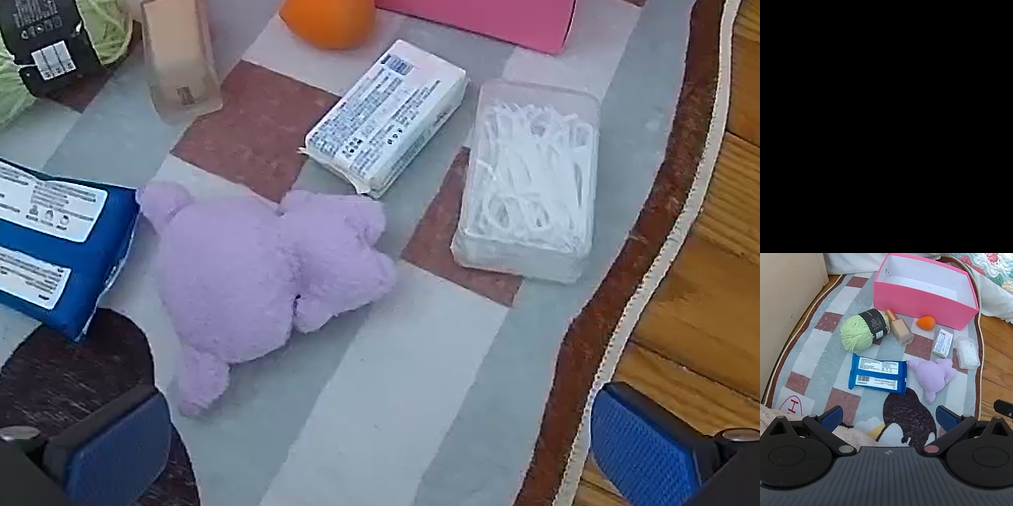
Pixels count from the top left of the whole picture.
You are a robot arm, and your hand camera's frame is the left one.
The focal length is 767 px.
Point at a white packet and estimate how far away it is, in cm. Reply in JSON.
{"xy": [389, 115], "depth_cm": 36.1}
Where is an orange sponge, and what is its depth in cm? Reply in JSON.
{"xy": [330, 12], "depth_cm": 38.0}
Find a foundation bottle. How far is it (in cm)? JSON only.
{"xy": [180, 39], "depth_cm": 37.2}
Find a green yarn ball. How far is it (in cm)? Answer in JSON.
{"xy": [16, 44], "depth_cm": 34.1}
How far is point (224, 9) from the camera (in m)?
0.439
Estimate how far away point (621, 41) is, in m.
0.416
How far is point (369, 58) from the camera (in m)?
0.415
